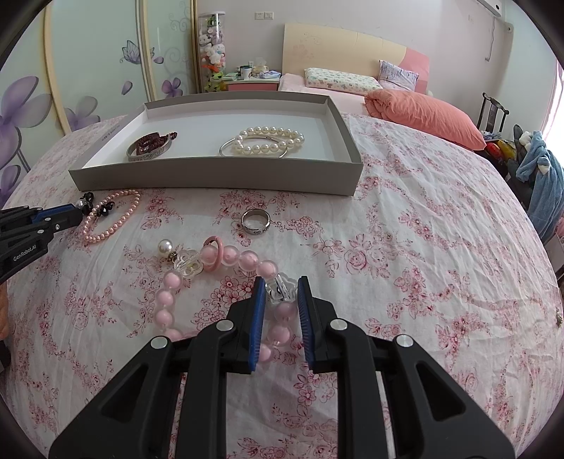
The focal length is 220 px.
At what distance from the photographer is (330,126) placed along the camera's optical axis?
0.261m

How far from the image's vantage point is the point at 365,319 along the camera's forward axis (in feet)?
0.379

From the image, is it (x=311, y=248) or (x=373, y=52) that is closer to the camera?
(x=311, y=248)

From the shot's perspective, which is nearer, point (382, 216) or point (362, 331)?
point (362, 331)

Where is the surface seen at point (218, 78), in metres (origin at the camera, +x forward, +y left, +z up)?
(1.612, 0.589, 1.408)

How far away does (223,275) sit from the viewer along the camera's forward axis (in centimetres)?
13.2

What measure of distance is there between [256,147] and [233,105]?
0.498 ft

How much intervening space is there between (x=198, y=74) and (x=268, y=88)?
824mm

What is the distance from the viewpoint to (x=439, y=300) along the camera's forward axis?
121mm

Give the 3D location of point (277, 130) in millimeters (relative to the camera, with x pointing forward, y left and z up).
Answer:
(241, 5, 118)

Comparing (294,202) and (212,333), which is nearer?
(212,333)

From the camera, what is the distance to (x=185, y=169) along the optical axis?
0.164 meters

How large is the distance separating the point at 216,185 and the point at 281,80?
1.840 m

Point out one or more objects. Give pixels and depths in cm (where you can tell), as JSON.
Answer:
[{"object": "single pearl earring", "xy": [165, 246], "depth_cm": 13.8}, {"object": "silver ring", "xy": [256, 221]}, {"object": "pink bead bracelet", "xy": [229, 256]}, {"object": "orange pillow", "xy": [423, 113], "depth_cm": 81.2}, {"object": "clear flower bead", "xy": [280, 290]}]

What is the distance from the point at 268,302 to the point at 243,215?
68 mm

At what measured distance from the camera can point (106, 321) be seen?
3.96 inches

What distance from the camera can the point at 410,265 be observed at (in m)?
0.140

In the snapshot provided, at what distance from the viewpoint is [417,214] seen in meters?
0.176
